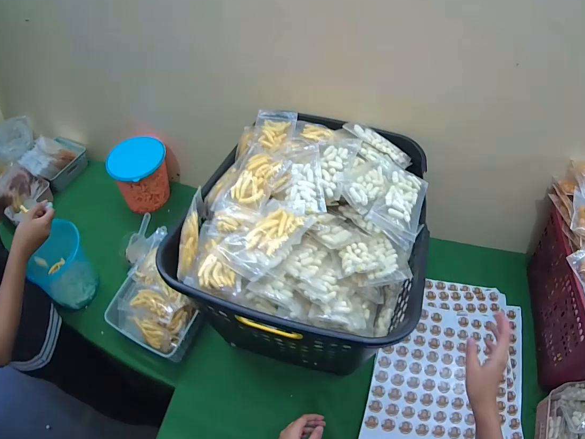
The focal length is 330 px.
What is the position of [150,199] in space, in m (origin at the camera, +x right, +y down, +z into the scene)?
(-0.496, -0.059, 1.057)

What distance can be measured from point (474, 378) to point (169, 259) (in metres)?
0.488

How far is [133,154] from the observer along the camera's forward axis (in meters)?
0.951

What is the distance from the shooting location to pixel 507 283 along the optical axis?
84.5 cm

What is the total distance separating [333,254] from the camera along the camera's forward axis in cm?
59.9

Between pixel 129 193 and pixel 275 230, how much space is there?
68.8 centimetres

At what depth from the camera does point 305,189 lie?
0.628 metres

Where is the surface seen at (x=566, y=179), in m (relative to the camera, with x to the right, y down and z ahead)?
(0.748, -0.094, 0.660)

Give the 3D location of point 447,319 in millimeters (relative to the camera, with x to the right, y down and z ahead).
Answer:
(403, 277, 777)

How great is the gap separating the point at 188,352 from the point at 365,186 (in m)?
0.586

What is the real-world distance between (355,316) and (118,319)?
59.1 cm

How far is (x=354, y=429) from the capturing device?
59.6 centimetres

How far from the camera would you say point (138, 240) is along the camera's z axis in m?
0.937

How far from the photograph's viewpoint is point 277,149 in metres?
0.692

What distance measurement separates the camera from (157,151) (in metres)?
0.950

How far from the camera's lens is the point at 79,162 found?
1.188 m
